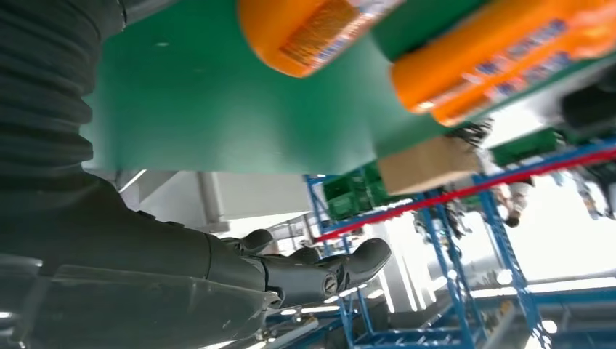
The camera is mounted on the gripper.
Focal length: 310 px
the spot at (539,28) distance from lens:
12.5 in
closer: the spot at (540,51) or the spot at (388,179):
the spot at (540,51)
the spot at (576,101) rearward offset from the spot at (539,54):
15.0 in
